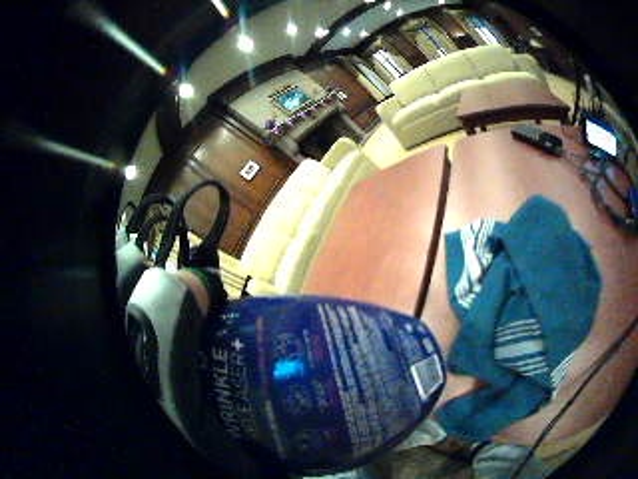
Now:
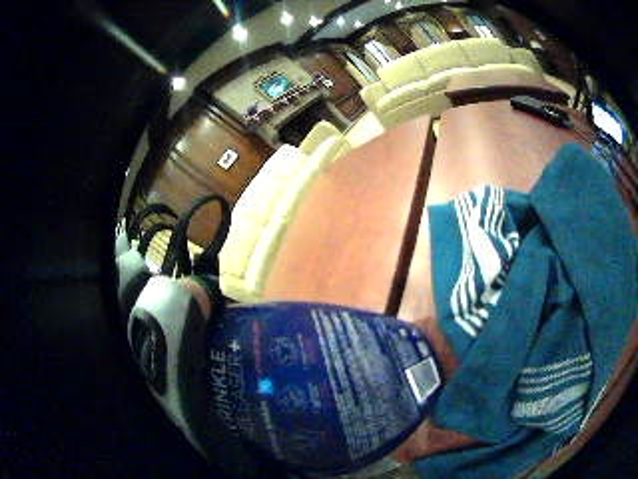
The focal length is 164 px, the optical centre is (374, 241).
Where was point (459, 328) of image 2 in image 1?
[459, 304]
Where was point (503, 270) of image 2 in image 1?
[483, 273]
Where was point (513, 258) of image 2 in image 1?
[488, 267]
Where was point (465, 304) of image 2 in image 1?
[463, 291]
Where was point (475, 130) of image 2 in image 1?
[481, 165]
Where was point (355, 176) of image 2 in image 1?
[386, 201]
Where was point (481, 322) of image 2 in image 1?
[471, 300]
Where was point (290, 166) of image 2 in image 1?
[315, 182]
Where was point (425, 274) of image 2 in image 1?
[442, 278]
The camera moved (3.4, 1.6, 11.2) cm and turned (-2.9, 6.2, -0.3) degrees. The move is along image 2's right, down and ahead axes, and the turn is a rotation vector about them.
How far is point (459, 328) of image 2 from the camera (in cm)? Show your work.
Same point in image 1: (459, 304)
Lens distortion: too large to triangulate
Depth: about 10.5 cm
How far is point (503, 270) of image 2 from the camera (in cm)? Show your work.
Same point in image 1: (483, 273)
Lens distortion: too large to triangulate
Depth: about 8.7 cm
